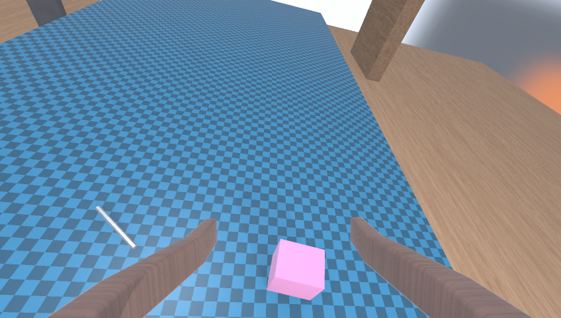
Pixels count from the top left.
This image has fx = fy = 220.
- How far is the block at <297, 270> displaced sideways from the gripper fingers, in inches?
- It comes to 0.6 in to the right.
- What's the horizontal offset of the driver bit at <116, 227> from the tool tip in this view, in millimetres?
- Close to 204 mm to the left.
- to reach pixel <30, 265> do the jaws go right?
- No.
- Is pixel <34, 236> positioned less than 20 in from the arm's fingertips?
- Yes.
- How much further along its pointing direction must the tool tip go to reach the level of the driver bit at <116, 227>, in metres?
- About 0.111 m along the axis.
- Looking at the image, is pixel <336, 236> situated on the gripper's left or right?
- Hmm, right.
